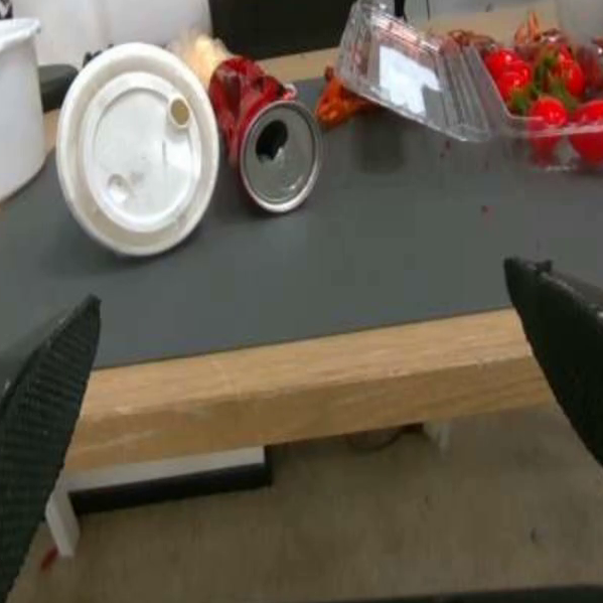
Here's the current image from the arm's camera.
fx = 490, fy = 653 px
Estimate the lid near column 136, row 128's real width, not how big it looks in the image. 8.6 cm
